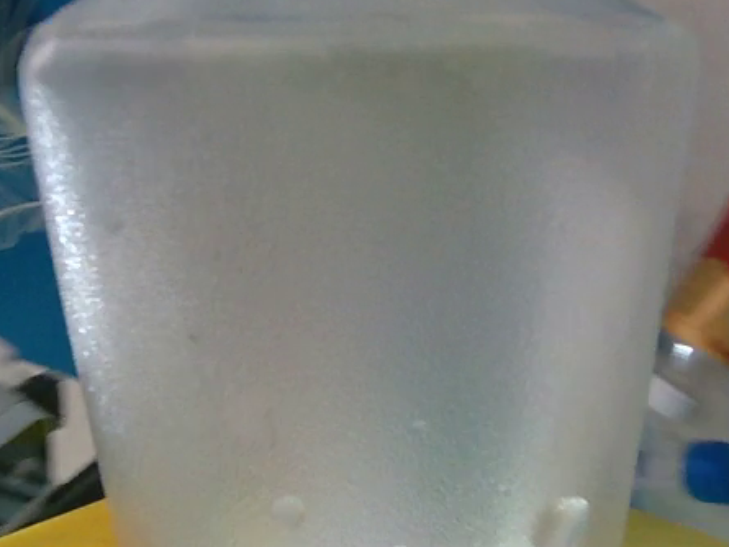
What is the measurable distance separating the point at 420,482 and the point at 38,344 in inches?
29.97

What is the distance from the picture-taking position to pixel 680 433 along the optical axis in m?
0.357

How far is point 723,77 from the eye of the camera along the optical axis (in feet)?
1.538

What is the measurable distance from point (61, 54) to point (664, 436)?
14.80 inches

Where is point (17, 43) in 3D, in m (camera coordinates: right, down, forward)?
(-0.361, -0.239, 0.668)

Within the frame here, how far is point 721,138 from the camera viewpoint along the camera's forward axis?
1.470ft

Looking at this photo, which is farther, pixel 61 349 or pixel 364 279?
pixel 61 349

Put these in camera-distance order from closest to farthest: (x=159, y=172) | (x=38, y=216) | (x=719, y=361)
(x=159, y=172) → (x=719, y=361) → (x=38, y=216)

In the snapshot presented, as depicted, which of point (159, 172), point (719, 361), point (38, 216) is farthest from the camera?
point (38, 216)

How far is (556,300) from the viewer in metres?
0.052

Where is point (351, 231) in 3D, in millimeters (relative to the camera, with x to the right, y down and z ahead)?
(-1, -3, 48)

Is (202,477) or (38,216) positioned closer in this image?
(202,477)

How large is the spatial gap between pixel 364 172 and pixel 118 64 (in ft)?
0.062

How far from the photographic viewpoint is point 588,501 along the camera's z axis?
58 mm

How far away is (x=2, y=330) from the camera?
0.696 meters

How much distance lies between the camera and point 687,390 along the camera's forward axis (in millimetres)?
361

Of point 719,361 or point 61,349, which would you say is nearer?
point 719,361

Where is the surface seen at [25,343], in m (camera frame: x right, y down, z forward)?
(-0.376, 0.077, 0.708)

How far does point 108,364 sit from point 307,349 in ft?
0.058

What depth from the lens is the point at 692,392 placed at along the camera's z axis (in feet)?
1.183

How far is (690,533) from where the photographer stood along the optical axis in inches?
2.99
